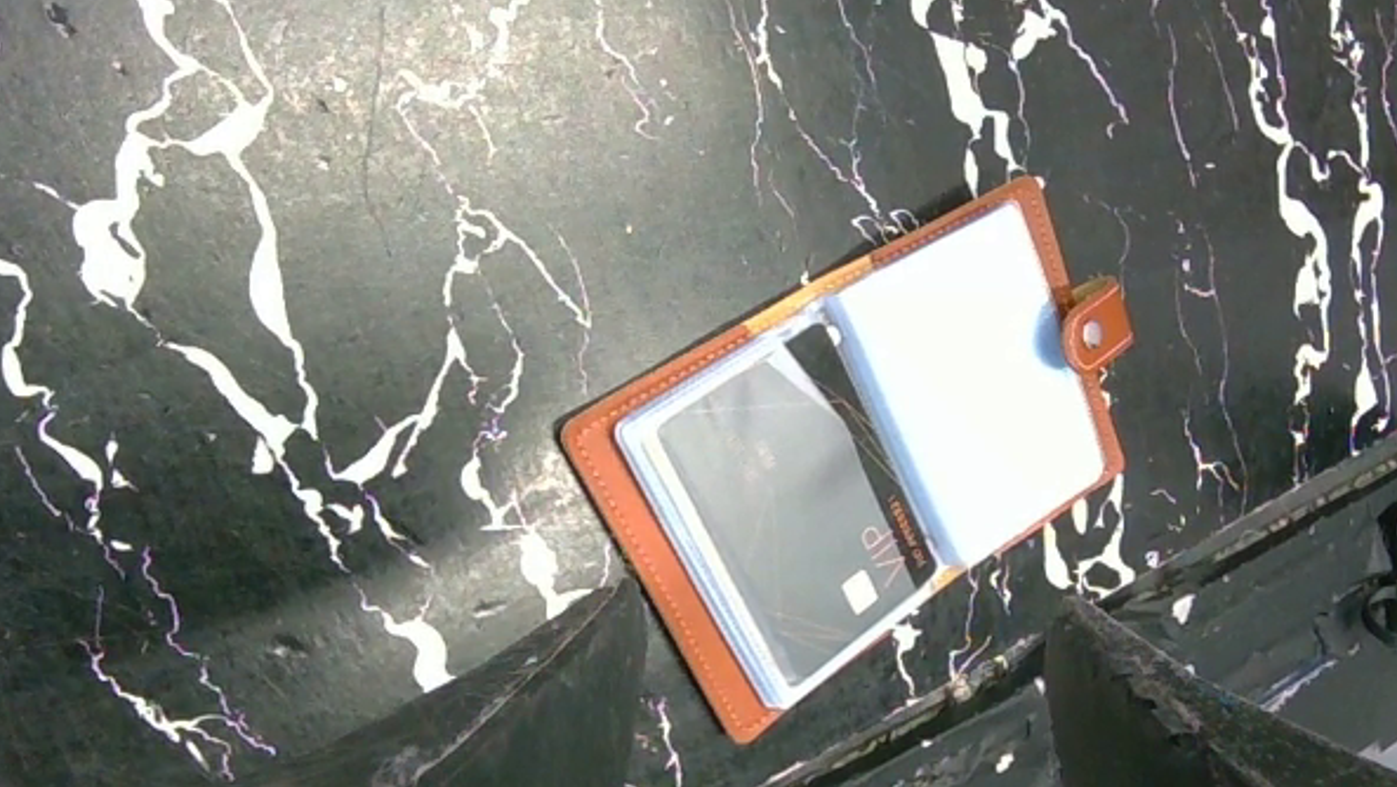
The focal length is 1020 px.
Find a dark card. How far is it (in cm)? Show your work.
Pixel: (771, 446)
Opposite edges: (715, 546), (888, 464)
Span in pixels = √((888 - 715)² + (546 - 464)²) = 191 px
Real span ≈ 5.6 cm
Distance from the camera = focal length · real span / span in pixels = 1020 · 5.6 / 191 = 29.9 cm
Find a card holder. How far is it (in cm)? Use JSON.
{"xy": [924, 364], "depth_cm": 29.6}
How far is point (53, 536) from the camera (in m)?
0.205
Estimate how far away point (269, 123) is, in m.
0.214
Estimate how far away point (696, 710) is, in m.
0.287
